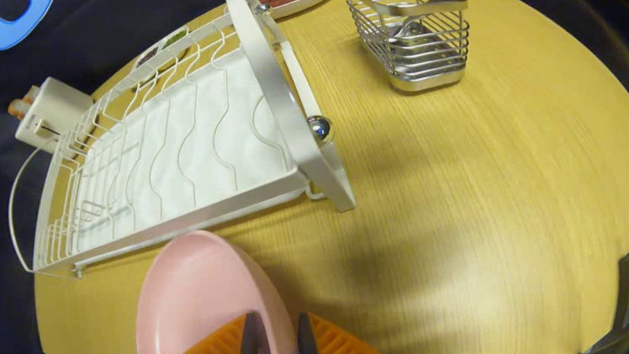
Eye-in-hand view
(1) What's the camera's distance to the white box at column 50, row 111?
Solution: 32.3cm
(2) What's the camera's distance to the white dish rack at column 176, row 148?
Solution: 27.6cm
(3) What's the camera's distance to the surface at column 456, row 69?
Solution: 18.7cm
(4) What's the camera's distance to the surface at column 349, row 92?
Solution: 23.6cm
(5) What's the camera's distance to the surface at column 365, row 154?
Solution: 20.3cm
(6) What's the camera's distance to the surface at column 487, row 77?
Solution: 19.3cm
